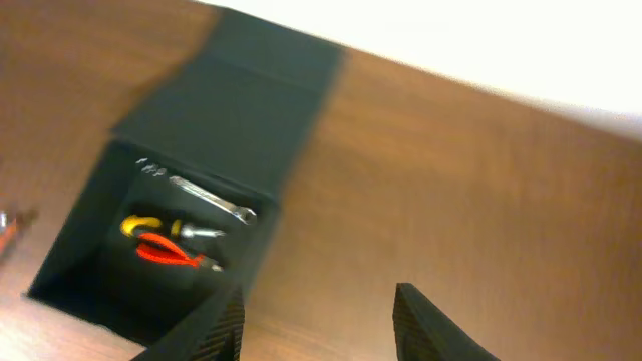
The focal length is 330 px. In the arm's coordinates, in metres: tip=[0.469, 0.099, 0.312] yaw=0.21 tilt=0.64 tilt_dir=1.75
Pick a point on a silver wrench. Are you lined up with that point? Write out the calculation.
Silver wrench: pixel (242, 212)
Where the gripper would land if lowered vertically: (314, 262)
Gap right in the picture ≈ -0.092 m
Gap up in the picture ≈ 0.062 m
Picture right, in the arm's axes = (cos(yaw), sin(yaw)) = (cos(0.21), sin(0.21)) = (0.978, 0.208)
Picture up, in the arm's axes = (-sin(yaw), cos(yaw)) = (-0.208, 0.978)
Move = gap right × picture right + gap up × picture up = -0.092 × (0.978, 0.208) + 0.062 × (-0.208, 0.978) = (-0.103, 0.041) m
Target = tip + move = (0.469, 0.099) + (-0.103, 0.041) = (0.366, 0.140) m
Length of the move = √((-0.103)² + 0.041²) = 0.111 m
Lined up (within 0.02 m)? 0.111 ≥ 0.02, so no
